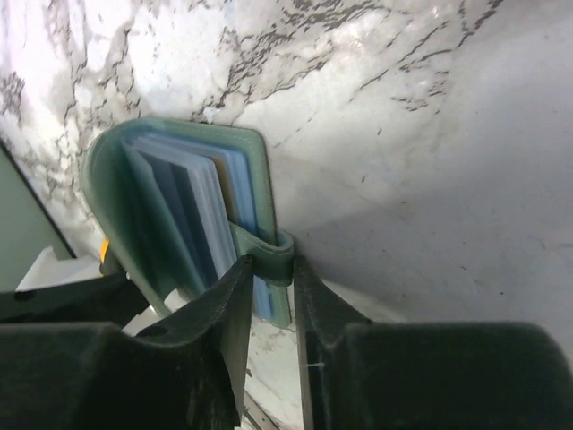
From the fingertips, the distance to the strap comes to 4 mm.
